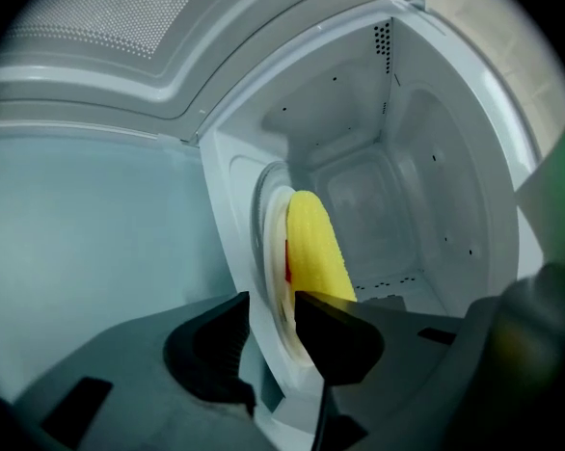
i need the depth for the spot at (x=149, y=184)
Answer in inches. 3.7 inches
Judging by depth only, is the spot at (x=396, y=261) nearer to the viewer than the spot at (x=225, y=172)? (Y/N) N
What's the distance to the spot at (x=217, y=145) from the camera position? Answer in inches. 4.5 inches
